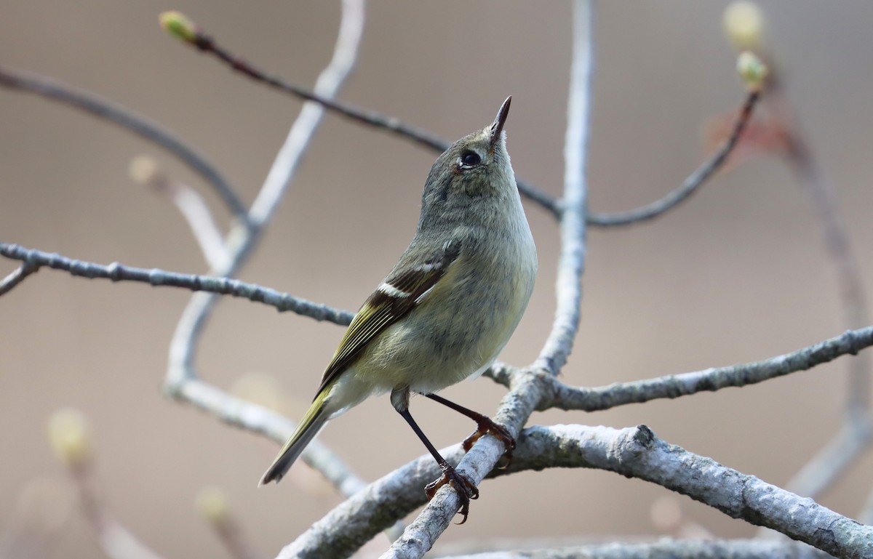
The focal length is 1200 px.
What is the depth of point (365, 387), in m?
0.277
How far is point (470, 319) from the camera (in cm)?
25.9
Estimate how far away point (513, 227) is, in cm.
26.9
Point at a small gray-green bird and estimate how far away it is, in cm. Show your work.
Pixel: (439, 300)
Edge pixels: (278, 478), (509, 97)
Span in the image = √((509 - 278)² + (478 - 97)²) = 446 px
Real span ≈ 10.0 cm
Depth = focal length · real span / span in the image = 1200 · 10.0 / 446 = 26.9 cm
